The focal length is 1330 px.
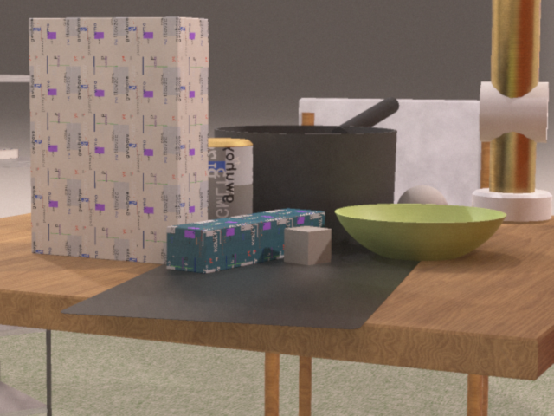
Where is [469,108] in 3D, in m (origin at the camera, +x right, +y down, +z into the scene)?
(0.400, -0.206, 2.775)

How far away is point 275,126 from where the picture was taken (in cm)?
155.2

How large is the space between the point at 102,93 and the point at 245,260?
206 millimetres

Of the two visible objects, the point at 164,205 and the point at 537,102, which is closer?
the point at 164,205

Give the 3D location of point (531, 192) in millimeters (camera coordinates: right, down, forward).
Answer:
(306, -18, 1604)

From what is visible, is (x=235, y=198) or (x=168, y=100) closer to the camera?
(x=168, y=100)

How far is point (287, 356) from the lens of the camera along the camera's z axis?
166.68 inches

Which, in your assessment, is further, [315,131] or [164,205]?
[315,131]

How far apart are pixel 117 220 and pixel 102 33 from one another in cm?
17.5

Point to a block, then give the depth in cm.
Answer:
(307,245), 124.1 cm

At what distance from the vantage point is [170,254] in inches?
47.55

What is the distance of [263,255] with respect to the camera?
1258mm

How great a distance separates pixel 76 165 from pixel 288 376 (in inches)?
108.49

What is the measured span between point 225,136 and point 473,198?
1.194ft

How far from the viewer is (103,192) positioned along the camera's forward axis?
1.260 metres

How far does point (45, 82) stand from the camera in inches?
50.32

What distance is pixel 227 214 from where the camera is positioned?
51.42 inches

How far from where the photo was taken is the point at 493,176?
1607 millimetres
